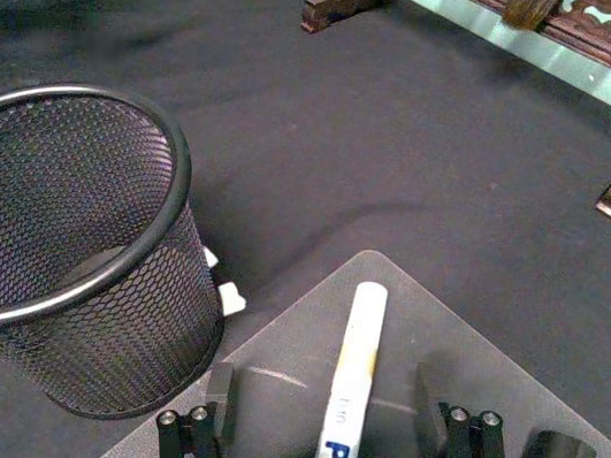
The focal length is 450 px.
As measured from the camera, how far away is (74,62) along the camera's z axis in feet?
1.065

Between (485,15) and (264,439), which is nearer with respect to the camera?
(264,439)

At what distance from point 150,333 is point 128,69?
0.245 metres

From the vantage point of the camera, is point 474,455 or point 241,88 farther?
point 241,88

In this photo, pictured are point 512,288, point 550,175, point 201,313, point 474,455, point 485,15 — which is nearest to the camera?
point 474,455

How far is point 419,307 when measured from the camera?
211 millimetres

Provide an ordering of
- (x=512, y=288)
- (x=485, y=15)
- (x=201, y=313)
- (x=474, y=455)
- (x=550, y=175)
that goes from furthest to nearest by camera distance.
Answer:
(x=485, y=15), (x=550, y=175), (x=512, y=288), (x=201, y=313), (x=474, y=455)

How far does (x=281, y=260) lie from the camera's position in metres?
0.228

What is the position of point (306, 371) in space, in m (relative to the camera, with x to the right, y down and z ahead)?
(0.001, 0.060, 0.190)

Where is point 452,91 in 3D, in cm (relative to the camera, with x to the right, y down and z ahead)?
(10.4, -9.7, 32.1)

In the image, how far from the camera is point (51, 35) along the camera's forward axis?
345mm

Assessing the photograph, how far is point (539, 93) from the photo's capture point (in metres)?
0.322

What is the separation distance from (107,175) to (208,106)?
13.4 centimetres

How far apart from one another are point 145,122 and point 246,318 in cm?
9.9

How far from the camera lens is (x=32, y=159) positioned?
16.2 centimetres

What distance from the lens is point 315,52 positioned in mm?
346

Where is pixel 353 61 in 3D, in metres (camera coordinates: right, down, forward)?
(0.036, -0.125, 0.340)

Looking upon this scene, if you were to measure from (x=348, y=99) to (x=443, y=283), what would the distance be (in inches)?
5.93

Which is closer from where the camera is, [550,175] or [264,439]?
[264,439]

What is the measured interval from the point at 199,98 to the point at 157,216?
209 mm

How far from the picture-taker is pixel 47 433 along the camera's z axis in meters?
0.174

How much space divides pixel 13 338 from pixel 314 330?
4.66 inches

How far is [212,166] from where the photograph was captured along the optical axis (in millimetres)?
267
